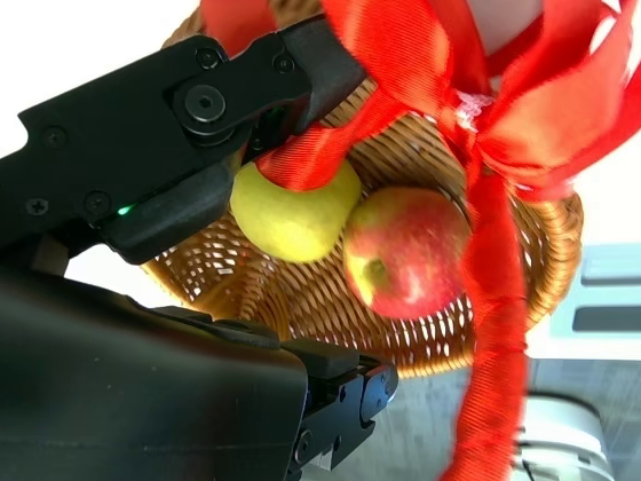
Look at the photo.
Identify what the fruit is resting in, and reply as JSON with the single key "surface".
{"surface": "woven wicker basket"}
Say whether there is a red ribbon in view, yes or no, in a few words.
Yes, there is.
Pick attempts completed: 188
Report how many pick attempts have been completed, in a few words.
188 pick attempts
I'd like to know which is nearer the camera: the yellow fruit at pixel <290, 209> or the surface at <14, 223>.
The surface at <14, 223>
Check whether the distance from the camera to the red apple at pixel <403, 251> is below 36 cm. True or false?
True
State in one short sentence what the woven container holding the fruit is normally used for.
It is normally used for holding or carrying things such as fruit.
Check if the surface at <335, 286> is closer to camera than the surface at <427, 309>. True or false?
False
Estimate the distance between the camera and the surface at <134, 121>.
7.6 cm
